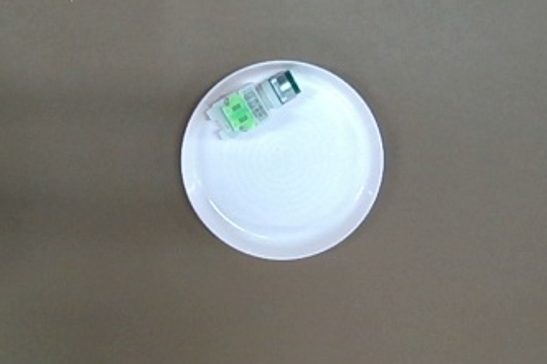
- Tell me how wide the plate is. A rough figure will do. Tell me briefly.
- 184 mm, roughly.
- For this image, determine the depth of the plate. A rough figure will do. Tell me briefly.
- About 603 mm from the camera.
